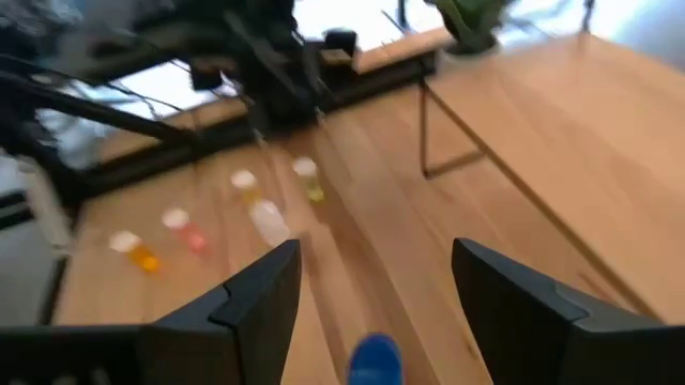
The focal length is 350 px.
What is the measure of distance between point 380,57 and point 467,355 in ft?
1.877

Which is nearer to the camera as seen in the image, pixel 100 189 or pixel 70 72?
pixel 100 189

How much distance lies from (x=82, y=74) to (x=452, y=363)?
929 millimetres

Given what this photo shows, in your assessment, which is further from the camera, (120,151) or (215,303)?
(120,151)

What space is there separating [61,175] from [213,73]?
0.369 m

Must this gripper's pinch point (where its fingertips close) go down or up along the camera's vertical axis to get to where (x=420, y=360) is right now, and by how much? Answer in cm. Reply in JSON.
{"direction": "down", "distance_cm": 14.4}

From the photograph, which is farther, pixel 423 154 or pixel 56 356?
pixel 423 154

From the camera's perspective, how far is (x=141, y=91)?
2.605 ft

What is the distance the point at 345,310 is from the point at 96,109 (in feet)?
1.446

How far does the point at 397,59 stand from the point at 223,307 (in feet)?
2.207

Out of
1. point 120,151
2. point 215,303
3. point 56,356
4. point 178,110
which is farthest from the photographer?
point 178,110

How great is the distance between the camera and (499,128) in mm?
303

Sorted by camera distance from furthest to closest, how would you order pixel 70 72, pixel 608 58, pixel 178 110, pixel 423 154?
pixel 70 72
pixel 178 110
pixel 423 154
pixel 608 58

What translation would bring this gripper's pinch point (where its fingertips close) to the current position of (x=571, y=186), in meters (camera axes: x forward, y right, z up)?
(0.142, 0.152, 0.023)

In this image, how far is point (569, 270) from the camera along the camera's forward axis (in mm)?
368

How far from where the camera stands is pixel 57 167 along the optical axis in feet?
1.701

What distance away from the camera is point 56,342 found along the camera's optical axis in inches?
1.36

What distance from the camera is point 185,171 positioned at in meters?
0.578

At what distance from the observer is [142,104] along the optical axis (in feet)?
2.446

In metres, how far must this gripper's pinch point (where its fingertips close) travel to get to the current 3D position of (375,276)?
0.300

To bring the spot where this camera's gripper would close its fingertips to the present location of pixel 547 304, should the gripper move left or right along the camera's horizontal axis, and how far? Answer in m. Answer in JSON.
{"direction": "right", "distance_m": 0.027}

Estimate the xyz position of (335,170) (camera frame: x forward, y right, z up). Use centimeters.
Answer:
(52.0, -2.1, 3.4)

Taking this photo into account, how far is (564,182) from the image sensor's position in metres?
0.255

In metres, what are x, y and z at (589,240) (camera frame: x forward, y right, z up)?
(0.223, 0.156, -0.031)

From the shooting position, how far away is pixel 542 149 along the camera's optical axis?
0.916 feet

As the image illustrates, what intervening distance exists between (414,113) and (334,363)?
15.72 inches

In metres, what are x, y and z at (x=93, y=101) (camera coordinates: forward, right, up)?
(0.483, -0.361, 0.130)
